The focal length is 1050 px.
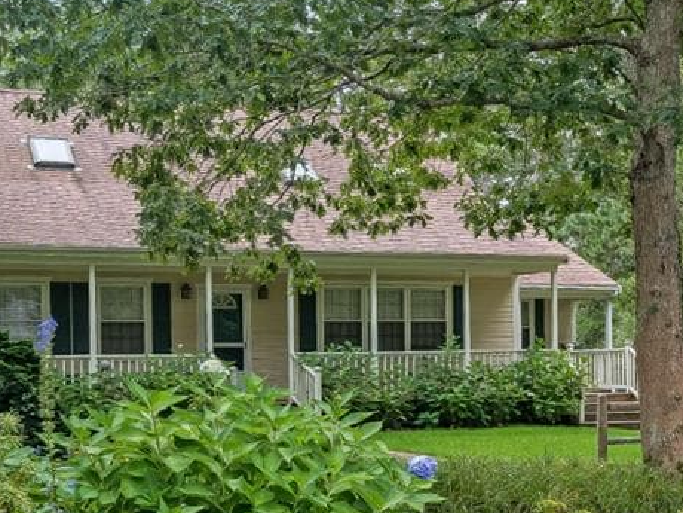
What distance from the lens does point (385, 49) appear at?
28.9 ft

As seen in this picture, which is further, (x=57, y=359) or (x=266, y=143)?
(x=57, y=359)

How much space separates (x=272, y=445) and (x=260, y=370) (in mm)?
15652

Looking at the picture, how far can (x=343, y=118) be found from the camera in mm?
10668

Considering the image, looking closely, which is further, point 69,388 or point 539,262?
point 539,262

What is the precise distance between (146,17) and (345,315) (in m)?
12.0

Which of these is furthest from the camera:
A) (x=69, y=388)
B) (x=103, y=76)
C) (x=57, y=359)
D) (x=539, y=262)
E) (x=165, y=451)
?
(x=539, y=262)

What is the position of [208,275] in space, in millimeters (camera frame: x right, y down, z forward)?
(-2096, 326, 16477)

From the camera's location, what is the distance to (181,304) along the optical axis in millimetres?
18698

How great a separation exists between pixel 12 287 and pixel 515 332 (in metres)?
9.80

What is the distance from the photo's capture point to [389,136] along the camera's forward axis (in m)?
11.6

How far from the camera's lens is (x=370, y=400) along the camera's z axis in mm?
17206

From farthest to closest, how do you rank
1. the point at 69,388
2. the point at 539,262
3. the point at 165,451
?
1. the point at 539,262
2. the point at 69,388
3. the point at 165,451

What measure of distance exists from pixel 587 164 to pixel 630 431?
7848mm

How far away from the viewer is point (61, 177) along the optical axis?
1876 cm

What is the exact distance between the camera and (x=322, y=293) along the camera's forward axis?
19.3 metres

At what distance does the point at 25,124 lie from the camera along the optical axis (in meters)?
20.0

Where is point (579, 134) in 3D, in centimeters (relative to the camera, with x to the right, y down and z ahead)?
(223, -111, 1013)

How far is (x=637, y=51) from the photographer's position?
9882 millimetres

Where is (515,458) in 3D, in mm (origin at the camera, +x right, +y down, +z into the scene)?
(1866, 2171, 11106)

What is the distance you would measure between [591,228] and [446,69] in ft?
61.5

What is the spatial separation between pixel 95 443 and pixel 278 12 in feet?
18.0

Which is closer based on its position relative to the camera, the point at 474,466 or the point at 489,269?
the point at 474,466
